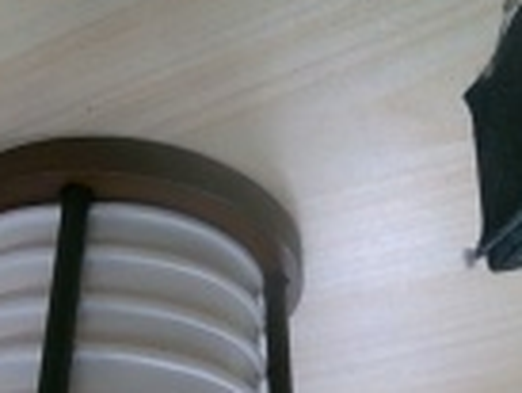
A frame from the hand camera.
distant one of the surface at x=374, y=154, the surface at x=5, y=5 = The surface at x=374, y=154.
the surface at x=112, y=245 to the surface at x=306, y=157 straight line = 5.3 centimeters.
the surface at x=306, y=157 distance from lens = 21.1 centimeters.
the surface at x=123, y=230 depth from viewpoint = 20.1 centimeters.
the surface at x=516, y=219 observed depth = 8.8 centimeters.
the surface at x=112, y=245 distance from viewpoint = 19.6 centimeters.
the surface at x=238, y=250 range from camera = 21.8 centimeters.
